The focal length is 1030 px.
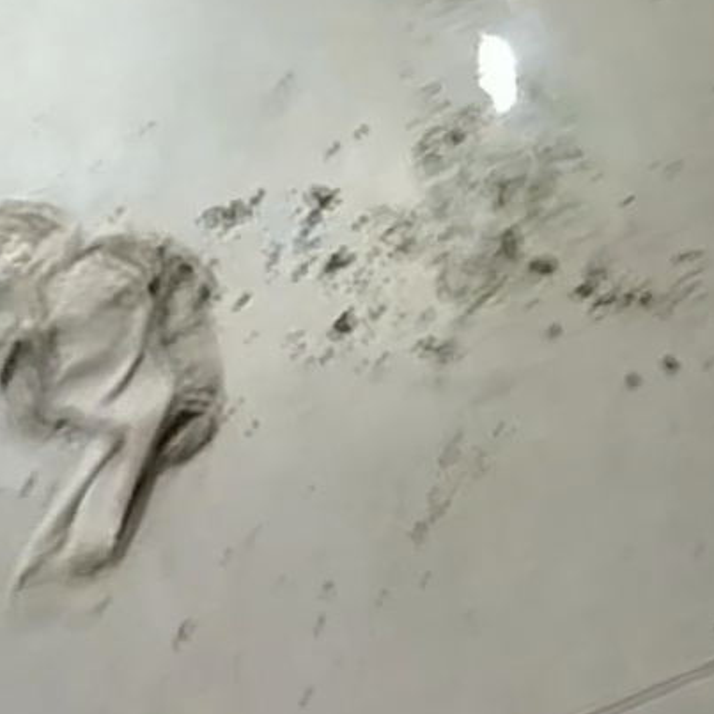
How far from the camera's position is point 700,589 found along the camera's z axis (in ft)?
1.702

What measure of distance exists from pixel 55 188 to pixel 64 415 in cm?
14.5

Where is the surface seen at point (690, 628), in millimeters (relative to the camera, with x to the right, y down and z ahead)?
(166, 134, 515)

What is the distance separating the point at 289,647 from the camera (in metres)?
0.528

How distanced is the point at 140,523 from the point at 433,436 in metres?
0.156

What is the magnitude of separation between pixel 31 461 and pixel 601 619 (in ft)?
0.998

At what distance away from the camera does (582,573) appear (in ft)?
1.739

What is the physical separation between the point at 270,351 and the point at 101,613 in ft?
0.510

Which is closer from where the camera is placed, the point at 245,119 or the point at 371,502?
the point at 371,502

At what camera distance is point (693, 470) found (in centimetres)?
53.2

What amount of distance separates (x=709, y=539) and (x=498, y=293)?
0.561 feet

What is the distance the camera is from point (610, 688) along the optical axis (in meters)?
0.512

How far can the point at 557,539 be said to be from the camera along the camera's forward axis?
53.5 centimetres

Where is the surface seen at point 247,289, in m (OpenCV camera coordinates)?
(-0.062, -0.038, 0.590)

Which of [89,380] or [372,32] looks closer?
[89,380]

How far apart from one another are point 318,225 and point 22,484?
210 millimetres

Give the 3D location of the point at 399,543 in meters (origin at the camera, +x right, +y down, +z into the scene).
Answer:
(0.022, 0.094, 0.538)

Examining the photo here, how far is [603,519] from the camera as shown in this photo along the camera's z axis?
1.753 ft

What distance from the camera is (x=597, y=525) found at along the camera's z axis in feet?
1.753

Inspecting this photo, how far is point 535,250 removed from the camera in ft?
1.898

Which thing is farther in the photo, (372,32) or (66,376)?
(372,32)
